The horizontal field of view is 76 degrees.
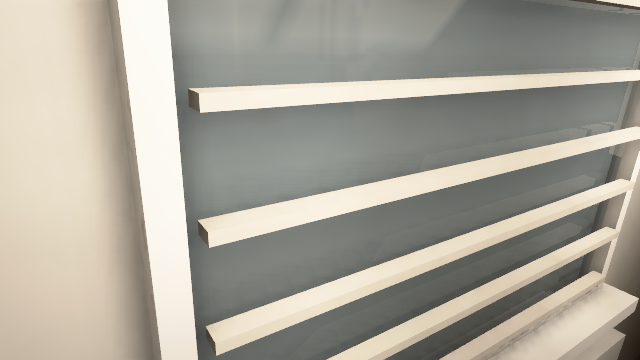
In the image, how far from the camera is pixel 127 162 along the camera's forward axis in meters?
0.381

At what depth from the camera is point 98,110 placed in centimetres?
35.5

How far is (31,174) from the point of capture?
0.342 meters

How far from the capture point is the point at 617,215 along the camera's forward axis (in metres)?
1.007

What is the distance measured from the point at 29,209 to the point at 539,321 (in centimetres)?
94.2

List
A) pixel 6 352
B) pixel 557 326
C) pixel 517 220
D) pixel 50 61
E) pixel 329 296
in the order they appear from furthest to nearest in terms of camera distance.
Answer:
pixel 557 326, pixel 517 220, pixel 329 296, pixel 6 352, pixel 50 61

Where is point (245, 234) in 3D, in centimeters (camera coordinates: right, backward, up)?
(-7.3, -39.9, -5.3)

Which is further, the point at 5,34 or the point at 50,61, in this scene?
the point at 50,61

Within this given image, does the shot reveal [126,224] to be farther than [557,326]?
No

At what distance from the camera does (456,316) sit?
67.7cm

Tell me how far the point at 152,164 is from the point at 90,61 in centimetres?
9.9

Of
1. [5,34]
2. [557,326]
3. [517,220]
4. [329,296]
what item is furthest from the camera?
[557,326]

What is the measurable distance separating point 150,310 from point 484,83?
48.2 centimetres

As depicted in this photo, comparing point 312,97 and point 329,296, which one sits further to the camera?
point 329,296

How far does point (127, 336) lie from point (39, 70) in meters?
0.276

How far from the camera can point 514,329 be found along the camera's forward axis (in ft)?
2.738

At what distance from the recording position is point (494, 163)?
0.616 m

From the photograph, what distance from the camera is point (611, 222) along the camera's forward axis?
1.021 metres

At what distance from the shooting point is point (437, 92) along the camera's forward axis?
0.490 metres

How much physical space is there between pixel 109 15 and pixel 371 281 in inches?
16.16

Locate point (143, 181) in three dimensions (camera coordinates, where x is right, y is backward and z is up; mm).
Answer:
(-149, -345, -1)

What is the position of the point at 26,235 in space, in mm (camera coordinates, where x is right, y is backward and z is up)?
(-254, -353, -48)

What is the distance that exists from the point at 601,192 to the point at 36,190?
39.44 inches
